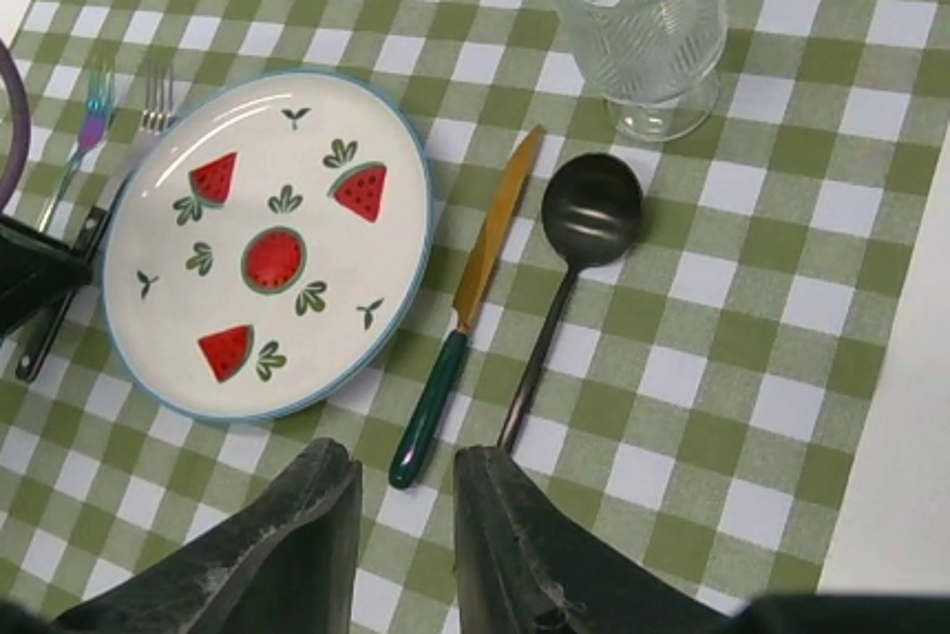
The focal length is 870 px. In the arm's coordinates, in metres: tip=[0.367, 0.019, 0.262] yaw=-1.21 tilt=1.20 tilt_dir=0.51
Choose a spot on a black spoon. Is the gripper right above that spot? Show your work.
Black spoon: at (593, 195)
Spot straight below the gripper: (619, 555)
Error right in the picture ≈ 0.002 m
Error up in the picture ≈ 0.162 m
Picture right, in the arm's axes = (cos(yaw), sin(yaw)) = (cos(-1.21), sin(-1.21)) = (0.353, -0.936)
Picture up, in the arm's axes = (-sin(yaw), cos(yaw)) = (0.936, 0.353)
Move = error right × picture right + error up × picture up = 0.002 × (0.353, -0.936) + 0.162 × (0.936, 0.353) = (0.152, 0.055) m
Target = tip + move = (0.367, 0.019) + (0.152, 0.055) = (0.519, 0.074) m
Length of the move = √(0.152² + 0.055²) = 0.162 m
Lined up (within 0.02 m)? 0.162 ≥ 0.02, so no
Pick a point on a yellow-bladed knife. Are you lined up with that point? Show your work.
Yellow-bladed knife: at (416, 442)
Spot straight below the gripper: (619, 555)
Error right in the picture ≈ -0.091 m
Error up in the picture ≈ 0.054 m
Picture right, in the arm's axes = (cos(yaw), sin(yaw)) = (cos(-1.21), sin(-1.21)) = (0.353, -0.936)
Picture up, in the arm's axes = (-sin(yaw), cos(yaw)) = (0.936, 0.353)
Move = error right × picture right + error up × picture up = -0.091 × (0.353, -0.936) + 0.054 × (0.936, 0.353) = (0.018, 0.104) m
Target = tip + move = (0.367, 0.019) + (0.018, 0.104) = (0.385, 0.123) m
Length of the move = √(0.018² + 0.104²) = 0.106 m
Lined up (within 0.02 m)? 0.106 ≥ 0.02, so no
